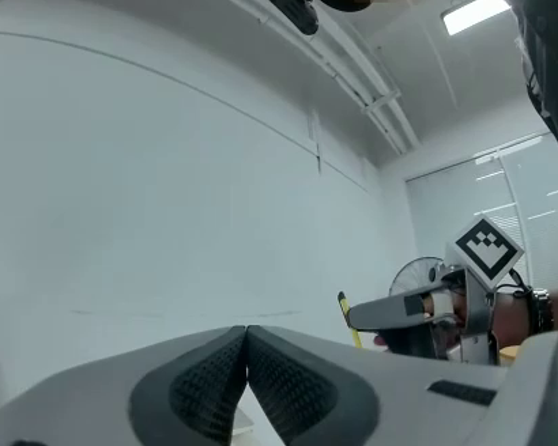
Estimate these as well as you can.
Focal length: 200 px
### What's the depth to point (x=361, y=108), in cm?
166.4 centimeters.

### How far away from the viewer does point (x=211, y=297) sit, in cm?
73.5 centimeters.

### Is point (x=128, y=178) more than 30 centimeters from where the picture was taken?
Yes.

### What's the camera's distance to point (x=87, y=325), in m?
0.413 meters.

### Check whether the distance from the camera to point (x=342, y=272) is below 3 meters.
Yes.

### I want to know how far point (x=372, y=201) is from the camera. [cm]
216.0 centimeters.

